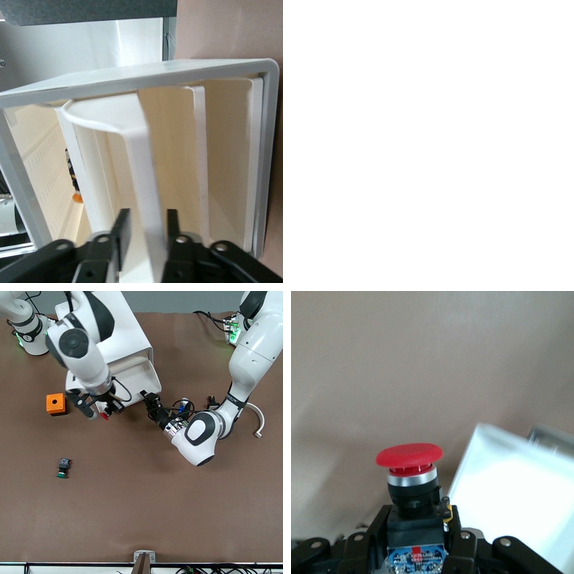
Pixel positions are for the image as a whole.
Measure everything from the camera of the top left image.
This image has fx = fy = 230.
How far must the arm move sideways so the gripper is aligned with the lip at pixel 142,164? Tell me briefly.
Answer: About 0.1cm left.
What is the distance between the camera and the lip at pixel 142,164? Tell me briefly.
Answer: 13.4cm or so.
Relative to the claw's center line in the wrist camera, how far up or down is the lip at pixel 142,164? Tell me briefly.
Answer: Just 5.2cm up.
